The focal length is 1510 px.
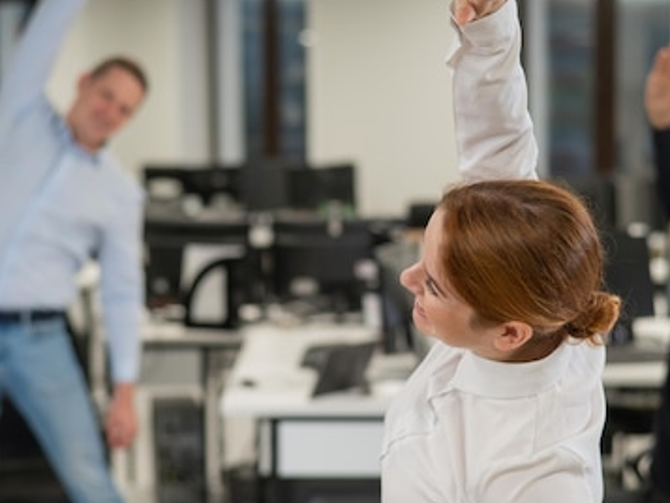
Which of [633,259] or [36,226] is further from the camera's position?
[633,259]

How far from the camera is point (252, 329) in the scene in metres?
5.60

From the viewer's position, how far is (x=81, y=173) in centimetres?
401

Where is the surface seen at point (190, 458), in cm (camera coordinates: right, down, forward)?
(-53, 76, 553)

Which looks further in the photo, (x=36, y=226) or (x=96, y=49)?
(x=96, y=49)

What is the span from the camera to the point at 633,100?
11917 millimetres

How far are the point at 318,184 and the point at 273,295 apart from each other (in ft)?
13.4

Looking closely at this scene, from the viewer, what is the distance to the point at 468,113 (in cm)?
212

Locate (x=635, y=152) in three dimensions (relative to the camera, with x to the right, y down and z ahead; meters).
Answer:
(2.34, -0.77, 11.84)

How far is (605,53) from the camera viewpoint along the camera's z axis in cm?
1151

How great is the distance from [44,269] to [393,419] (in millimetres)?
2163

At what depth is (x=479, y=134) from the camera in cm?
213

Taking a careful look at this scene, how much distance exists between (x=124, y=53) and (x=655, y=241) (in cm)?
691

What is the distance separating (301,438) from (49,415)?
67 cm

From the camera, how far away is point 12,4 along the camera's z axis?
16.5 meters

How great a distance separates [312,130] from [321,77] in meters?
0.50

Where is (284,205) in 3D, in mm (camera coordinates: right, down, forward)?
(-359, -325, 10701)

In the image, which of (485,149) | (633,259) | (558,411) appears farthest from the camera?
(633,259)

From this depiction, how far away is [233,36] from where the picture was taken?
1423 centimetres

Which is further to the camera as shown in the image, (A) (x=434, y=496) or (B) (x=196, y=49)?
(B) (x=196, y=49)

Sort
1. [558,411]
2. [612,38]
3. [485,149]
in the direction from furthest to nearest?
[612,38] → [485,149] → [558,411]

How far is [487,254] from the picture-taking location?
171 centimetres

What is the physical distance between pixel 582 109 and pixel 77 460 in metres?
8.67
